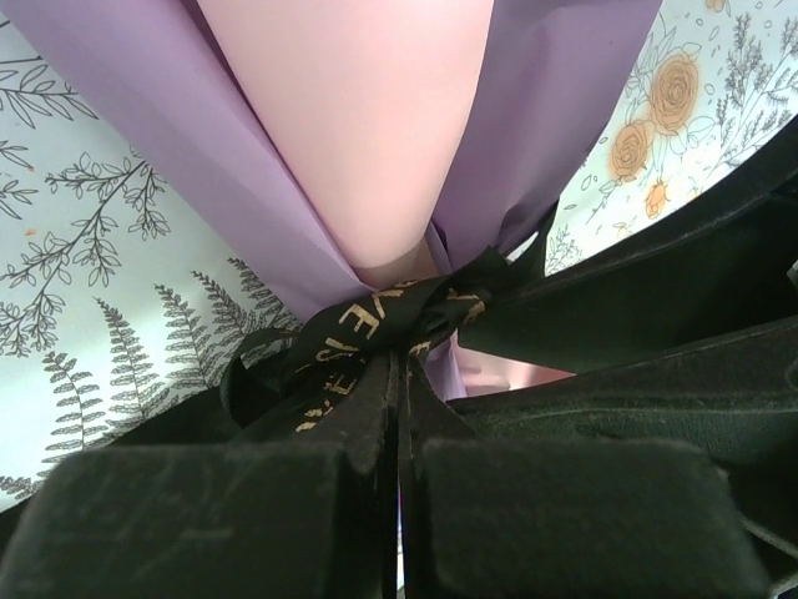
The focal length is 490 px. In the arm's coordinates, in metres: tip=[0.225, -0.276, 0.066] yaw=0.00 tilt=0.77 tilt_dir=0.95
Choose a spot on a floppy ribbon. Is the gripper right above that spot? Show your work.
Floppy ribbon: pixel (355, 335)
Going straight down, the gripper lands at: (398, 362)
Offset right in the picture ≈ -0.015 m
Offset up in the picture ≈ 0.012 m
Picture right, in the arm's axes = (cos(yaw), sin(yaw)) = (cos(0.00), sin(0.00)) = (1.000, 0.000)
Picture up, in the arm's axes = (-sin(yaw), cos(yaw)) = (0.000, 1.000)
Move = offset right × picture right + offset up × picture up = -0.015 × (1.000, 0.000) + 0.012 × (0.000, 1.000) = (-0.015, 0.012) m
Target = tip + move = (0.225, -0.276) + (-0.015, 0.012) = (0.210, -0.264) m
Distance to move = √((-0.015)² + 0.012²) = 0.019 m
Lined up (within 0.02 m)? 0.019 < 0.02, so yes
